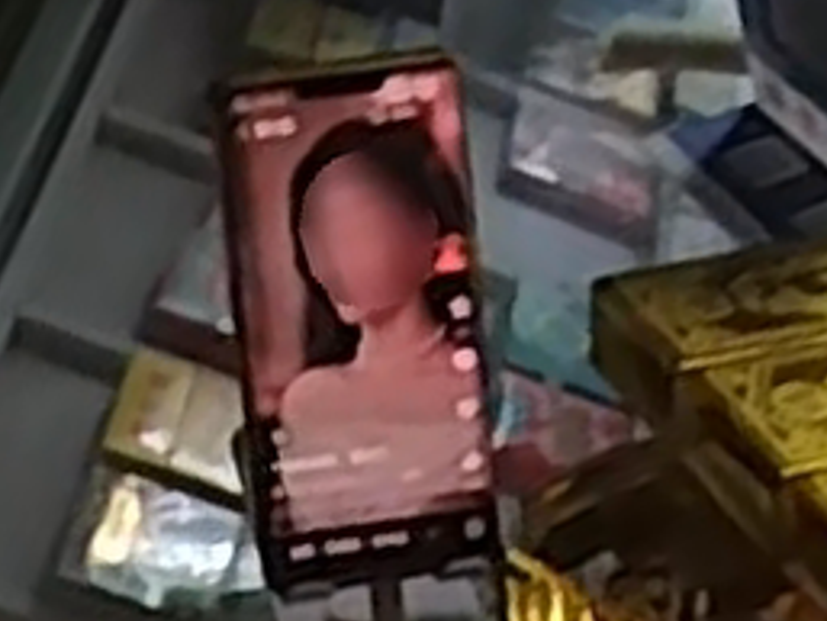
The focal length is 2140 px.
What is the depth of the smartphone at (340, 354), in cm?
65.2
